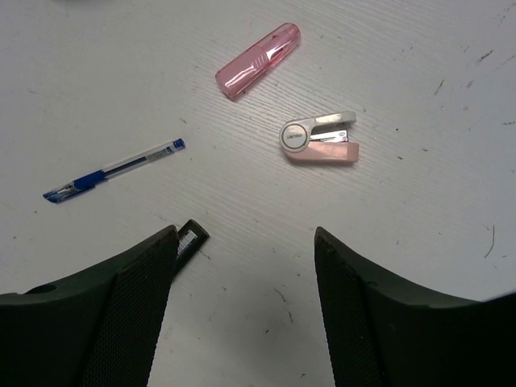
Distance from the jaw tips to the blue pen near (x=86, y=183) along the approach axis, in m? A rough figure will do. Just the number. 0.12
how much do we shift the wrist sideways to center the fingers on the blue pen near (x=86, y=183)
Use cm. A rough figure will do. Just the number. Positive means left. 16
